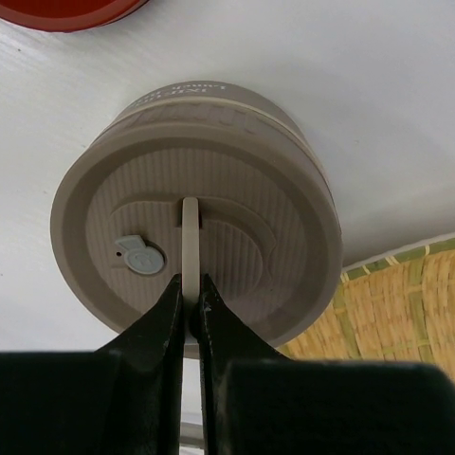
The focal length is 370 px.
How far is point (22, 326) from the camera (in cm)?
28.1
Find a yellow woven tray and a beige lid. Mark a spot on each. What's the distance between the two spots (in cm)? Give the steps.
Yellow woven tray: at (422, 303), depth: about 23.1 cm
Beige lid: at (213, 142), depth: about 12.1 cm
Gap in the image plane: about 15.4 cm
Depth gap = 23.1 - 12.1 = 11.0 cm
Distance = sqrt(gap in the image plane^2 + depth gap^2) = sqrt(15.4^2 + 11.0^2) = 18.9 cm
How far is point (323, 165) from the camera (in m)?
0.190
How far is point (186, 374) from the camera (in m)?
0.092
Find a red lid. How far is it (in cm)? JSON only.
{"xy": [58, 14], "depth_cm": 14.4}
